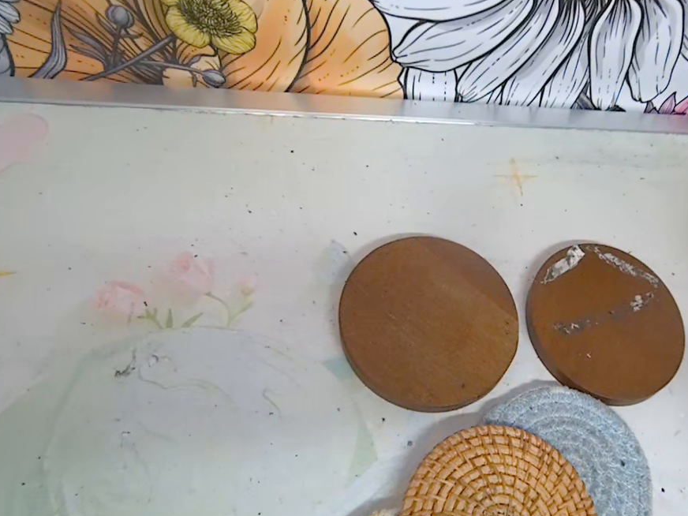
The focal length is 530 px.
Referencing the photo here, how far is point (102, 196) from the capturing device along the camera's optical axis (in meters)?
0.382

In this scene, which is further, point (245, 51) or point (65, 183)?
point (245, 51)

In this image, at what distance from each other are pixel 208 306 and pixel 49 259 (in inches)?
3.51

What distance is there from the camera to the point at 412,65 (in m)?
0.441

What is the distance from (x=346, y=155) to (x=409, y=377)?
17.0 centimetres

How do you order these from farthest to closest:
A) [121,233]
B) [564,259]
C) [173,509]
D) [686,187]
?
[686,187], [121,233], [564,259], [173,509]

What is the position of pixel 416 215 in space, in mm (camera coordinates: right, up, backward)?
(52, 28, -378)

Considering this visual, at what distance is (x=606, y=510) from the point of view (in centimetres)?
25.7

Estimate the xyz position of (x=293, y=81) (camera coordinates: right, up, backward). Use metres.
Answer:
(-0.032, 0.127, -0.458)

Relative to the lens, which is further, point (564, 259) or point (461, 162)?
point (461, 162)

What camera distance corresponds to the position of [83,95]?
0.445 meters

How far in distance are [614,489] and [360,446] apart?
0.144 meters

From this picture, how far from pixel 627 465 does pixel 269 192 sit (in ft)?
0.920

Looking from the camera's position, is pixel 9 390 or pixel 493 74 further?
pixel 493 74

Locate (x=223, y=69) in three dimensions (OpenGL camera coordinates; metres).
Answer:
(-0.082, 0.130, -0.454)

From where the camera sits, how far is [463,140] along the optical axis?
1.371 feet

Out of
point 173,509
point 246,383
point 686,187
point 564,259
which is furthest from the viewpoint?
point 686,187

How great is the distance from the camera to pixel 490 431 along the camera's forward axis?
278mm

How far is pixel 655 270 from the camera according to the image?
1.154 feet

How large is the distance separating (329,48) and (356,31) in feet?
0.081

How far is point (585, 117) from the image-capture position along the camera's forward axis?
45.5cm

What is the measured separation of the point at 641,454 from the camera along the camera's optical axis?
0.896ft

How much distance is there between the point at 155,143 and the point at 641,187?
35.6 cm
